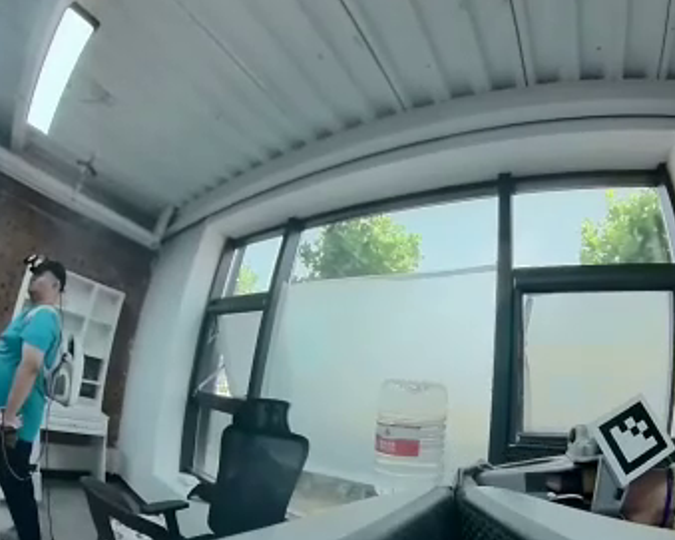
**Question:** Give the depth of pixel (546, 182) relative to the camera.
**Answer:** 1.648 m or so.

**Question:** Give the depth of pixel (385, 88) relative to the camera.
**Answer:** 1.906 m or so.

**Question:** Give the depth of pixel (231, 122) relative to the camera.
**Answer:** 2.482 m or so.

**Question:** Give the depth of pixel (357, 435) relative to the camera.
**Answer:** 1.748 m or so.

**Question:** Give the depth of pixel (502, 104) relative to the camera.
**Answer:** 1.558 m or so.

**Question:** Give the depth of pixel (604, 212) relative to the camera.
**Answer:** 1.363 m or so.

